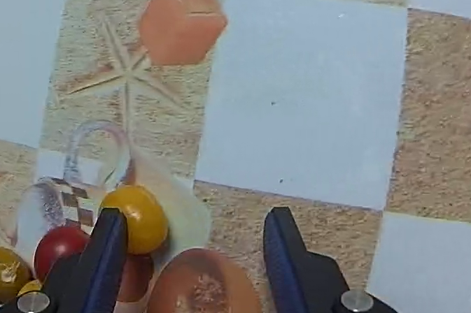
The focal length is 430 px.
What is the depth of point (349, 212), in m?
0.127
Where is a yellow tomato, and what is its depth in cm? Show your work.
Location: (141, 218)
Edge pixels: (119, 187), (157, 250)
Span in pixels = sqrt((157 - 119)**2 + (250 - 187)**2) = 74 px
True span ~ 2.4 cm
Depth = focal length * true span / span in pixels = 430 * 2.4 / 74 = 13.9 cm
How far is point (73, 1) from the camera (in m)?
0.161
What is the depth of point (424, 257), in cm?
11.9
